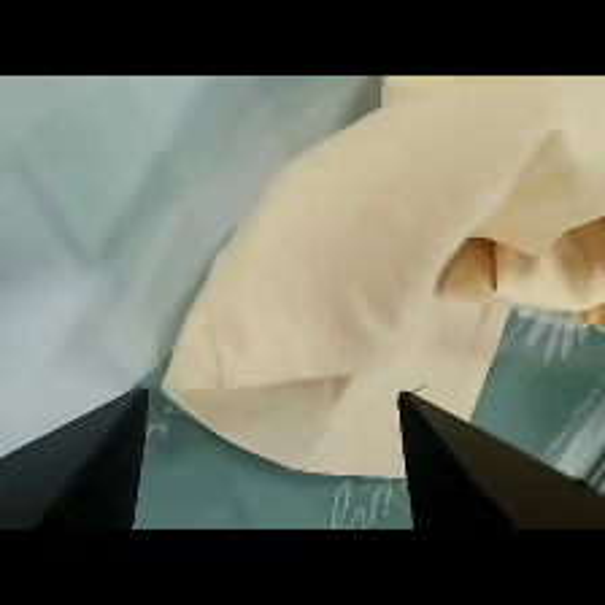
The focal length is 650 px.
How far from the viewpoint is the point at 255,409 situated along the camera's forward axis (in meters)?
0.236

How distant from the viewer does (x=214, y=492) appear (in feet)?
0.771

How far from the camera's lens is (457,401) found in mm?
323

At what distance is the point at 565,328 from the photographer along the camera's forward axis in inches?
14.97

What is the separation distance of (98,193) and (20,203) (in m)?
0.022

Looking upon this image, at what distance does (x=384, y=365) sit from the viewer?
0.274 m

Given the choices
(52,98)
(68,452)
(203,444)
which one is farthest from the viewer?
(203,444)

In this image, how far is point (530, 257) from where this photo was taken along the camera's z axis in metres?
0.277

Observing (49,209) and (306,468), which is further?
(306,468)

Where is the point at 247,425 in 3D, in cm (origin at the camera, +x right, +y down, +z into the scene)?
(-1.3, 4.1, 23.6)

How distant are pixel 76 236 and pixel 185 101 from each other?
52mm

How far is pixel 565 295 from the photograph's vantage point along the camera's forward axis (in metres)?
0.292

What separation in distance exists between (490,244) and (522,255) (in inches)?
0.60

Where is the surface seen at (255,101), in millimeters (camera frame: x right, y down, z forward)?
(-9, -68, 208)

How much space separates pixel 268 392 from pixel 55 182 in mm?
107

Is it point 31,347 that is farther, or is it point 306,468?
point 306,468

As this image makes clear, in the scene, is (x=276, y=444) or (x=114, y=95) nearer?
(x=114, y=95)

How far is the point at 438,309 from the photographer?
11.47 inches

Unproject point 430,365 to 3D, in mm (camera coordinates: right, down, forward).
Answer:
(69, 24, 299)

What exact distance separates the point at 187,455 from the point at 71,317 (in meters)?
0.067

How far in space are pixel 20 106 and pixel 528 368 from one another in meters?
0.297

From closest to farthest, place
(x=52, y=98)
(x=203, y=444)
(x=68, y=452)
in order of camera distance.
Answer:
1. (x=68, y=452)
2. (x=52, y=98)
3. (x=203, y=444)

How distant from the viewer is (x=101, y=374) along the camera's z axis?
0.195m
